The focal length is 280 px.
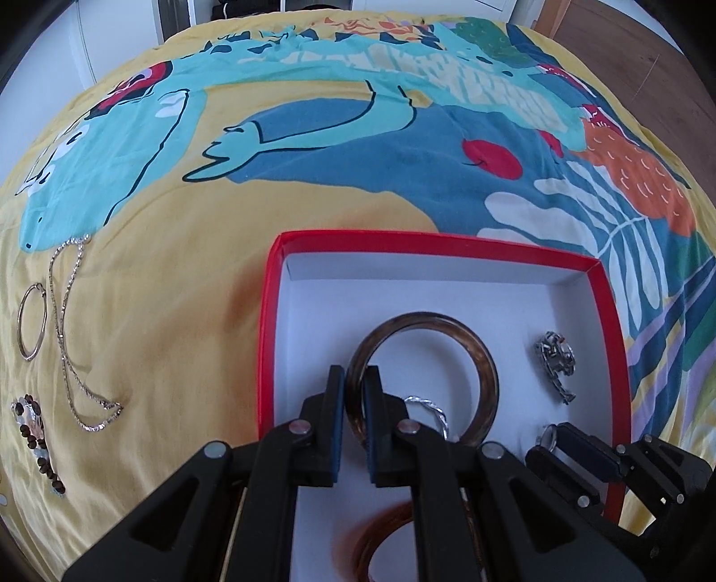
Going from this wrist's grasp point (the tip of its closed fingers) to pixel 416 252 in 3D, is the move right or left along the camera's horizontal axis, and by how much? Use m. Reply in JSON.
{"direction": "right", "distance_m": 0.029}

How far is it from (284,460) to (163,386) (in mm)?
94

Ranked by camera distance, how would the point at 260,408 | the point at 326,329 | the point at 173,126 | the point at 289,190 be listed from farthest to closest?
the point at 173,126 → the point at 289,190 → the point at 326,329 → the point at 260,408

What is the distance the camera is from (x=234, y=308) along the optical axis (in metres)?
0.130

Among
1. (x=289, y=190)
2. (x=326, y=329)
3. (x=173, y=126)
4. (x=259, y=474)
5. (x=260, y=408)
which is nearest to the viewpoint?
(x=259, y=474)

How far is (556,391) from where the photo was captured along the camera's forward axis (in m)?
0.131

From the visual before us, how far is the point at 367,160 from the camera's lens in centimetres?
17.4

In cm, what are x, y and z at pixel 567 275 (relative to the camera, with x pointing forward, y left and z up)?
(14.3, -14.2, 1.8)

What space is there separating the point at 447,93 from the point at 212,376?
35.5cm

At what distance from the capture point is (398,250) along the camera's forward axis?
4.71 inches

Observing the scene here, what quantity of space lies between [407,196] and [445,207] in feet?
0.086

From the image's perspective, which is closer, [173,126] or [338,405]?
[338,405]

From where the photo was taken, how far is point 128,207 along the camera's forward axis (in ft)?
0.480

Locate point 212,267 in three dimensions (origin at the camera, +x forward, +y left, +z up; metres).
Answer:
(0.137, 0.078, 0.019)

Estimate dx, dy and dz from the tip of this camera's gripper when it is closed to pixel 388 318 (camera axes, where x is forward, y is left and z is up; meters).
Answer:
(0.006, -0.017, 0.027)

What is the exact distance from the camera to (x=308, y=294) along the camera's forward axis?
13.6 centimetres

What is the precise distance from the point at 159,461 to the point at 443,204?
227mm

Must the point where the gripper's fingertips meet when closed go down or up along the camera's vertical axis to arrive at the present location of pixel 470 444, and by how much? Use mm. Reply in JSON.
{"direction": "down", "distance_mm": 33}

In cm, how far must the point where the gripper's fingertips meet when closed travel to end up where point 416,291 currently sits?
5.3

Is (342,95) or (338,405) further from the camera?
(342,95)

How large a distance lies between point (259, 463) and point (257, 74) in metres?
0.365

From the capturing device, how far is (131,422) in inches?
4.04

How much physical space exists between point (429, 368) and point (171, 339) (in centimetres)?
13.5

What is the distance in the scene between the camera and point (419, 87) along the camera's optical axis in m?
0.234

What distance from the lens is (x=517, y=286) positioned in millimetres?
152

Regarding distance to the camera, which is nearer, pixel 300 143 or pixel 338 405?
pixel 338 405

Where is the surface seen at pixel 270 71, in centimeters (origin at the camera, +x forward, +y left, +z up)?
(23.0, 9.9, 27.3)
